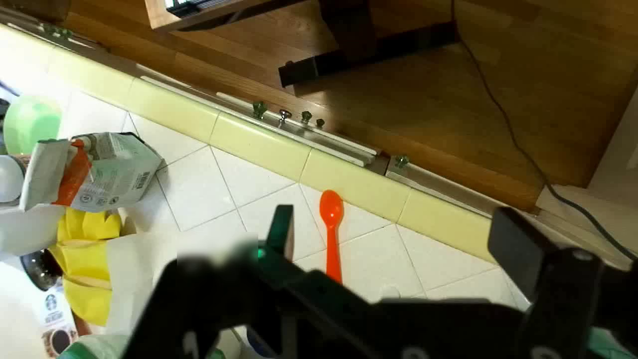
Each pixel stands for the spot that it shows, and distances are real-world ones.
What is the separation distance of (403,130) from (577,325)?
1372 mm

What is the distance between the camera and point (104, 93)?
1.957ft

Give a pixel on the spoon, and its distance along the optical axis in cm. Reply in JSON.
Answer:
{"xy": [333, 239], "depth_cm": 54.3}

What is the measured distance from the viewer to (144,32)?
5.184ft

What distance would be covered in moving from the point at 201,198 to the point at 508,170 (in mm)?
1159

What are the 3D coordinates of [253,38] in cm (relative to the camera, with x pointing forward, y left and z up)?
(149.1, 27.8, 58.2)

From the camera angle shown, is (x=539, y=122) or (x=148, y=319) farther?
(x=539, y=122)

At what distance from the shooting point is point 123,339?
16.91 inches

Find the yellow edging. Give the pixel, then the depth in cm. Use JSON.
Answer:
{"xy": [259, 135], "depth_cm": 55.2}

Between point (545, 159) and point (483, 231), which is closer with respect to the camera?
point (483, 231)

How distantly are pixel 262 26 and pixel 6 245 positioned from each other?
3.972 ft

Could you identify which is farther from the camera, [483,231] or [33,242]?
[33,242]

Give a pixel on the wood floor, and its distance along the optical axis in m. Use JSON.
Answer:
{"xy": [449, 124], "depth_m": 1.368}

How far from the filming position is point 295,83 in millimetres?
1429

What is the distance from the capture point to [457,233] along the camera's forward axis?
508 mm

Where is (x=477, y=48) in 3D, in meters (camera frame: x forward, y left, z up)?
(1.316, -0.558, 0.477)

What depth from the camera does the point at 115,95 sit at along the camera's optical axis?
59.3cm

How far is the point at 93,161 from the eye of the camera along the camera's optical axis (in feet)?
1.634

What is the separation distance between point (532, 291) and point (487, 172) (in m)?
1.346

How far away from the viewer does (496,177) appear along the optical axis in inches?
53.29

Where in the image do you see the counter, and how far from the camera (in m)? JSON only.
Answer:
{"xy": [194, 184], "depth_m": 0.588}
